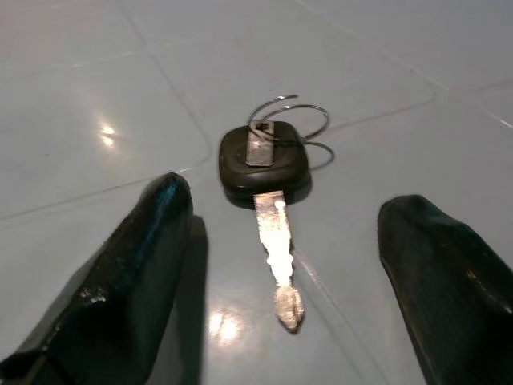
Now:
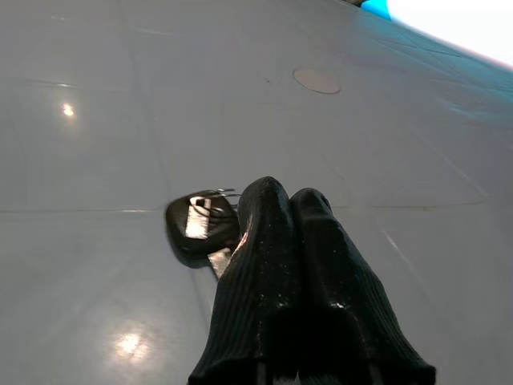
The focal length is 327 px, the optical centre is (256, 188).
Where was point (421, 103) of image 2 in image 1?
out of view
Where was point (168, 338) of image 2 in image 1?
[257, 308]
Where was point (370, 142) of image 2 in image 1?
[438, 20]
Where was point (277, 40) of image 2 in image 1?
out of view
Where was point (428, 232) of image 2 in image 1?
out of view
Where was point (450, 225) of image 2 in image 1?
out of view
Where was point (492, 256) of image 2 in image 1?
out of view
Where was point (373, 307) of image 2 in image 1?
on the gripper
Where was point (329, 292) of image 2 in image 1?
on the gripper
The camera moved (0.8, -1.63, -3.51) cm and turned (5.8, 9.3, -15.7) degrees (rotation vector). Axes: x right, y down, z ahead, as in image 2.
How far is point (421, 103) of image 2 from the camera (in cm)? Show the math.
Match in image 1: out of view, so can't triangulate
Estimated depth: about 36.2 cm
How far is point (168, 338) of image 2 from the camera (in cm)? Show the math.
Match in image 1: (257, 308)
Lens distortion: small
Without the rotation = (257, 308) rotated by (-5.8, -9.3, 15.7) degrees = (163, 338)
Parallax in x = 163 - 168 = -5 px, too small to triangulate
Estimated depth: about 12.5 cm
